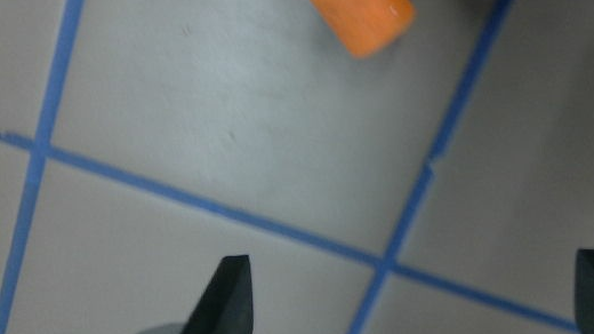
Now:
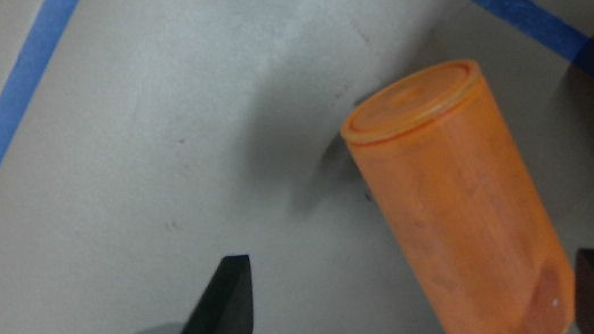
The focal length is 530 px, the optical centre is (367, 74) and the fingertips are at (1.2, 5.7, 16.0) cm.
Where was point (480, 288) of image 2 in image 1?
[350, 7]
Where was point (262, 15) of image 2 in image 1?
out of view
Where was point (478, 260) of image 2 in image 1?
out of view
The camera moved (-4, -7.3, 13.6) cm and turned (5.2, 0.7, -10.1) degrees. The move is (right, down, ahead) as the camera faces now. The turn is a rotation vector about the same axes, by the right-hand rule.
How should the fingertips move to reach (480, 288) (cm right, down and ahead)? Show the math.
Match in image 1: (350, 7)
Lens distortion: small
Without the rotation = (350, 7) rotated by (-5.2, -0.7, 10.1) degrees = (351, 53)
Shift in y = 53 - 288 = -235 px
Pixels from centre = 53 - 74 = -21 px
Depth = (focal length * move down - pixels from centre * move ahead) / shift = (530 * (-7.3) - (-21) * 13.6) / (-235) = (-3869 - (-285.6)) / (-235) = -3583.4 / (-235) = 15.2 cm
Right of the camera = (x - centre x) * depth / focal length = (480 - 367) * 15.2 / 530 = 3.2 cm
Down from the camera = (y - centre y) * depth / focal length = (288 - 74) * 15.2 / 530 = 6.1 cm
From the fingertips = (right, down, depth) - fingertips = (3.2, 6.1, 15.2) - (1.2, 5.7, 16.0) = (2.0, 0.4, -0.8) cm
Is that point where the fingertips would close? yes
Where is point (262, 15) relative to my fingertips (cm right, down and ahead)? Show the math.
Match in image 1: out of view, so can't triangulate
Depth: about 17.6 cm
Right of the camera = (x - centre x) * depth / focal length = (262 - 367) * 17.6 / 530 = -3.5 cm
Down from the camera = (y - centre y) * depth / focal length = (15 - 74) * 17.6 / 530 = -2.0 cm
From the fingertips = (right, down, depth) - fingertips = (-3.5, -2.0, 17.6) - (1.2, 5.7, 16.0) = (-4.7, -7.7, 1.6) cm
Is that point where the fingertips would close? no
